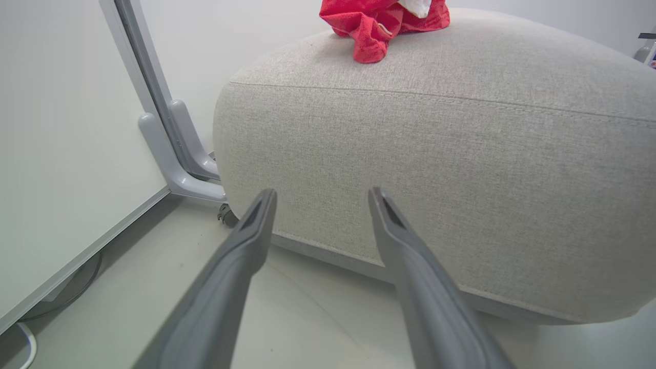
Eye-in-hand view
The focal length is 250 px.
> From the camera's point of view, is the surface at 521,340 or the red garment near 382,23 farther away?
the surface at 521,340
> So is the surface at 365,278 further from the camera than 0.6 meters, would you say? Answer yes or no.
no
